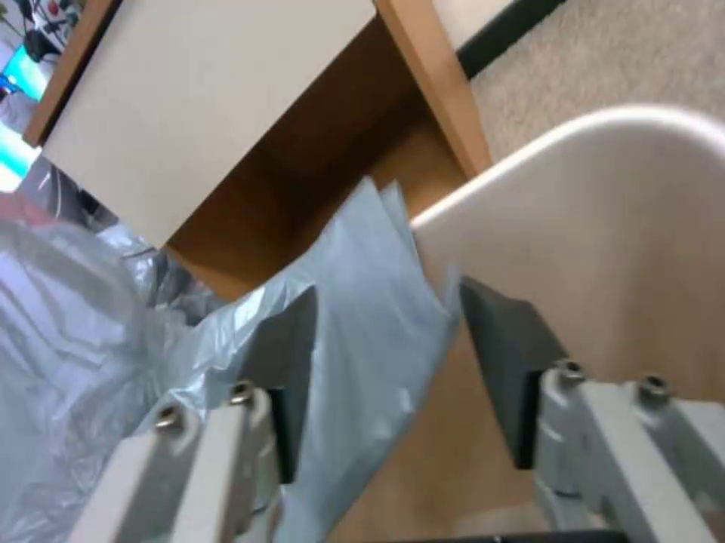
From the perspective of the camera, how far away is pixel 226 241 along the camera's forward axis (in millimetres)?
611

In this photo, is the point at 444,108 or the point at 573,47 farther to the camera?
the point at 573,47

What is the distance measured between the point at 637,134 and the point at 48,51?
1974mm

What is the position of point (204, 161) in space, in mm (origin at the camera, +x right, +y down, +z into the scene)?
(-184, -96, 423)

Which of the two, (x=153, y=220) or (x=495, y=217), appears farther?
(x=153, y=220)

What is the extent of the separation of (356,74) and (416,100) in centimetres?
12.0

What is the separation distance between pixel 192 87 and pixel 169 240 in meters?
0.203

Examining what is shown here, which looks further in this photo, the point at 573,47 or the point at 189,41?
the point at 573,47

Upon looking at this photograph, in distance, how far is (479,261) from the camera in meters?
0.198

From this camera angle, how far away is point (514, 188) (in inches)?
6.82

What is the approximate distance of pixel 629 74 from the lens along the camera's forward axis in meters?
0.505

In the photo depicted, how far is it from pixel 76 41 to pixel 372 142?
473 mm

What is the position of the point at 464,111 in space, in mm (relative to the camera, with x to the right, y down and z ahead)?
(144, -173, 527)

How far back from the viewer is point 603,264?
0.174m

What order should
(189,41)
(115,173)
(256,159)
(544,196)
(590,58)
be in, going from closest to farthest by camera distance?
1. (544,196)
2. (189,41)
3. (115,173)
4. (590,58)
5. (256,159)

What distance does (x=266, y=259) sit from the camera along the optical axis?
68.5cm

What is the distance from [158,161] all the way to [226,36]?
0.148 metres

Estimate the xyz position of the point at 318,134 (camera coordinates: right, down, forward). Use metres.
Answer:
(-0.094, -0.215, 0.766)

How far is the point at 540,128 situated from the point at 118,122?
56.6 centimetres

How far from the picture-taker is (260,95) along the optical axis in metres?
0.379

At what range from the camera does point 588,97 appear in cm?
53.2

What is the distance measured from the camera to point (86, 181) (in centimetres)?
43.4

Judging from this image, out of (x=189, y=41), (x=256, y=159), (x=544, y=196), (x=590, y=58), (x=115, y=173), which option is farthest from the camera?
(x=256, y=159)
